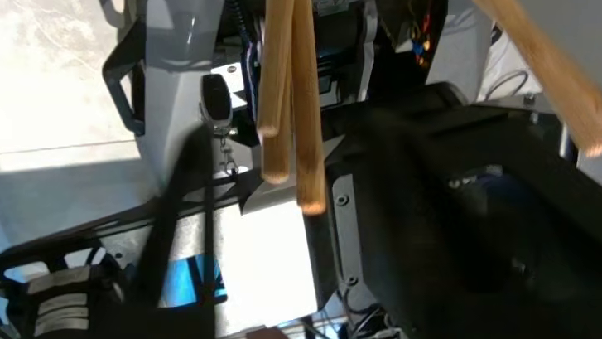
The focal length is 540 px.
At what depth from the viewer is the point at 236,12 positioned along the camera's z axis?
0.599 meters

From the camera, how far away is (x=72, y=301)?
0.414m

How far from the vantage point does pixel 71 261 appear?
16.72 inches

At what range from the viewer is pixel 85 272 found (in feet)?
1.388

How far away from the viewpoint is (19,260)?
41.7 centimetres

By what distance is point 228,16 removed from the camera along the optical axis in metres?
0.608
